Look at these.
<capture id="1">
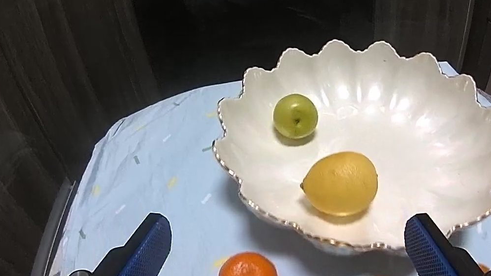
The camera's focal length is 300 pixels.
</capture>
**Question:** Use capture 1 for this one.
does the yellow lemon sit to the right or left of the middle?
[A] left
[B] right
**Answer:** B

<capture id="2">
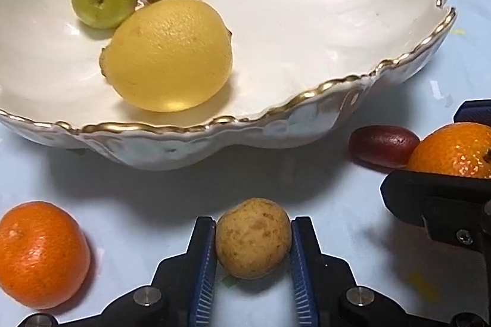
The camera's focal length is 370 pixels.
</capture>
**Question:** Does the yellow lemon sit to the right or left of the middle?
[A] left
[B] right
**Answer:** A

